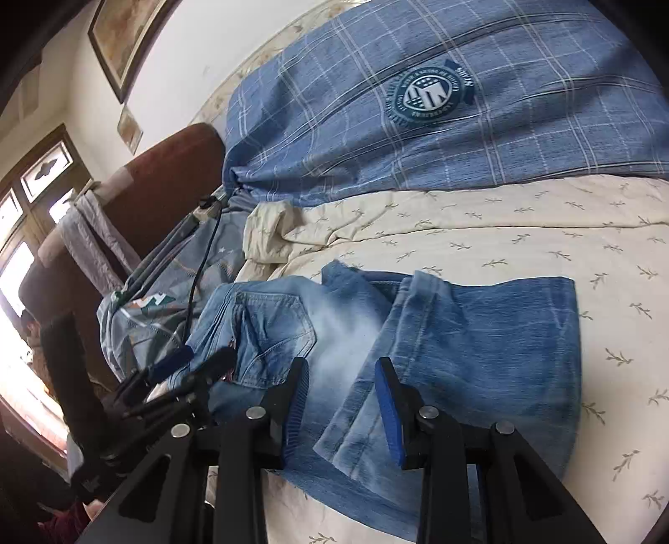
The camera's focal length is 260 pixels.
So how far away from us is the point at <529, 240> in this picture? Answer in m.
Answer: About 0.214m.
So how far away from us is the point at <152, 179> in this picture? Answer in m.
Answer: About 0.664m.
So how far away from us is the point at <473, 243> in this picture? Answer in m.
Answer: About 0.258m.
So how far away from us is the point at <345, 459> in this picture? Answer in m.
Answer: About 0.144m.
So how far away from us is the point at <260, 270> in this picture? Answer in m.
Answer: About 0.446m.
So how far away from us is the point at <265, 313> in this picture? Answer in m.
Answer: About 0.282m.
